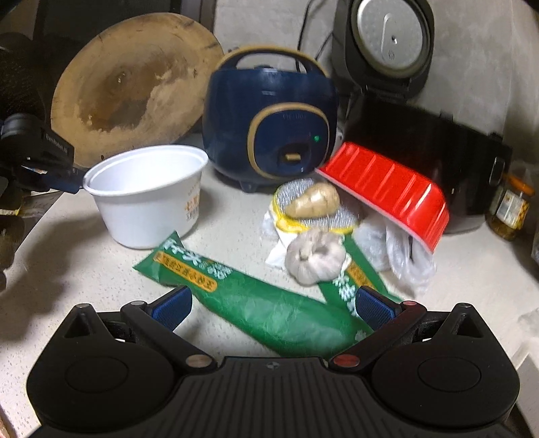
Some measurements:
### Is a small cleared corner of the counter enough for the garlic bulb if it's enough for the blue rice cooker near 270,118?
yes

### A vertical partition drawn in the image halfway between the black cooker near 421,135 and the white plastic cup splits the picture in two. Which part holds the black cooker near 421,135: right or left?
right

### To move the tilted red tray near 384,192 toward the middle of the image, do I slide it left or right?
left

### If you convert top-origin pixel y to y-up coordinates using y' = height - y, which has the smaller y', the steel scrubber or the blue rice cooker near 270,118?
the steel scrubber

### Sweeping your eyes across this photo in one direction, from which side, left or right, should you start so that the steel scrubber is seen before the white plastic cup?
right

